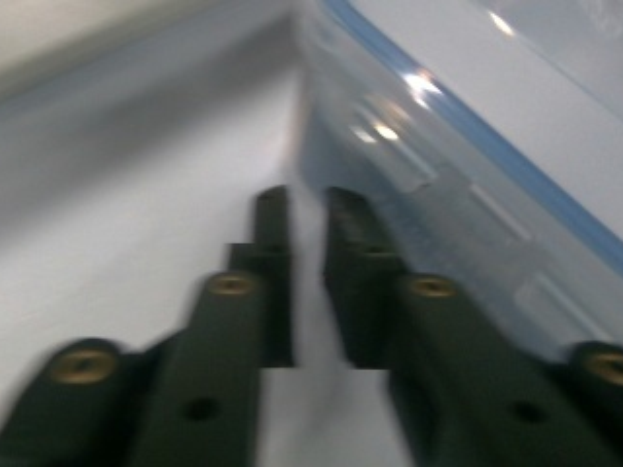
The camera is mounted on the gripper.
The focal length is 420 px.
[INFO] measured depth of the spot at [489, 82] (mm): 178
[INFO] measured depth of the spot at [193, 162] (mm): 137
[INFO] measured depth of the spot at [73, 144] (mm): 131
[INFO] measured depth of the spot at [324, 349] (mm): 122
[INFO] measured depth of the spot at [392, 123] (mm): 92
[INFO] measured depth of the spot at [224, 285] (mm): 75
